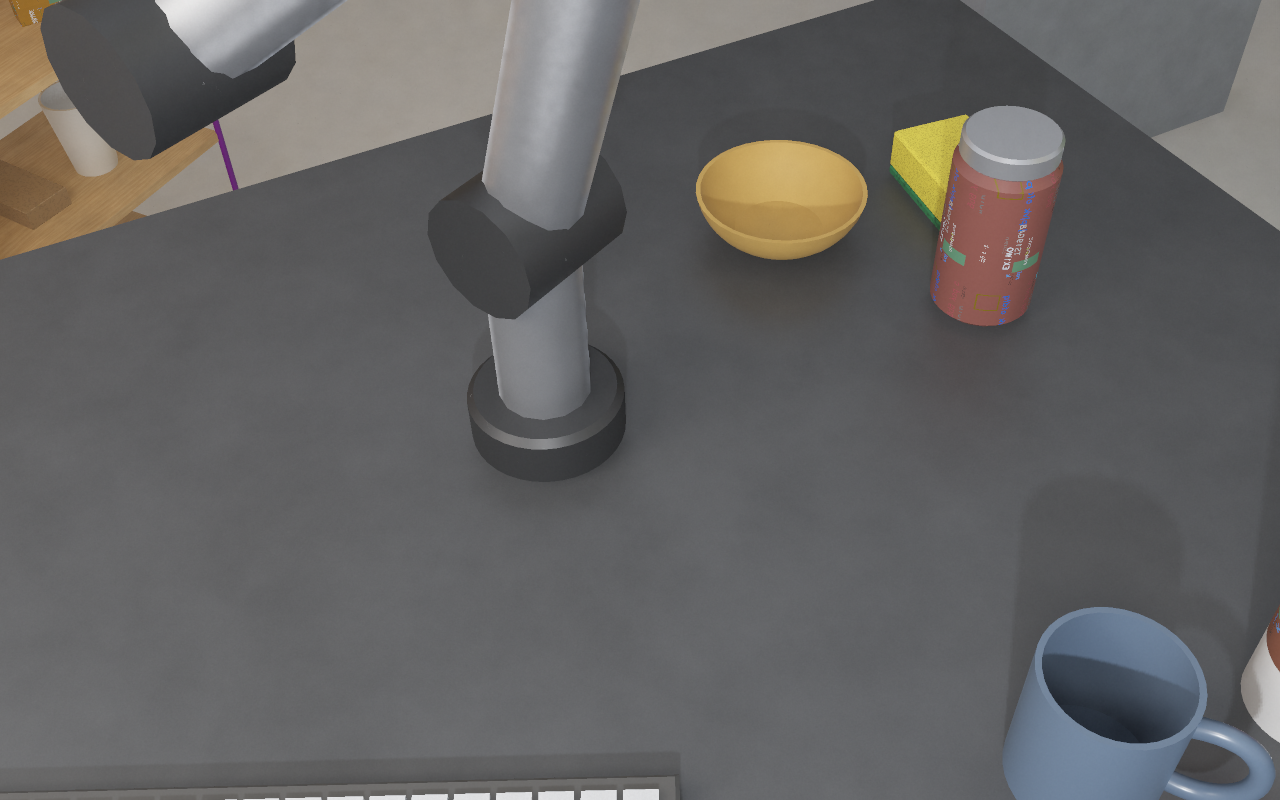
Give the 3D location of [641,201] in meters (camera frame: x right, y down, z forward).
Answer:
(0.001, -0.139, 0.925)

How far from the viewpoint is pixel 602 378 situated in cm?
75.3

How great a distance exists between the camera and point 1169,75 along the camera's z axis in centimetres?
222.6

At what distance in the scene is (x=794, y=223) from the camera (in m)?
0.90

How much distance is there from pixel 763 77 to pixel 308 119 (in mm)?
1581

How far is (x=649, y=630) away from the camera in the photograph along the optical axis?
2.212 ft

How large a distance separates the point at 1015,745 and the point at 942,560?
12.8cm

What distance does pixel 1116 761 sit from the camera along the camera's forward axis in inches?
21.30

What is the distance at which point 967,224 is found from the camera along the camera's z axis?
775 millimetres

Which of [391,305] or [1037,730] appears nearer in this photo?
[1037,730]

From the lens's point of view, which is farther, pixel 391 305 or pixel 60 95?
pixel 60 95

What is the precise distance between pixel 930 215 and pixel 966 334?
0.11m

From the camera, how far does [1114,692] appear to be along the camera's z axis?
0.62 meters

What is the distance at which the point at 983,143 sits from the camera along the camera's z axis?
2.452ft

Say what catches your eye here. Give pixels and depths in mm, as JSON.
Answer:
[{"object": "mug", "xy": [1120, 701], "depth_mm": 617}]

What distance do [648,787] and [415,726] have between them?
0.396 ft

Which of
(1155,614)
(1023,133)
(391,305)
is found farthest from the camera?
(391,305)

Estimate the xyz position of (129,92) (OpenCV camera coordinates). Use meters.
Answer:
(-0.201, -0.121, 0.519)
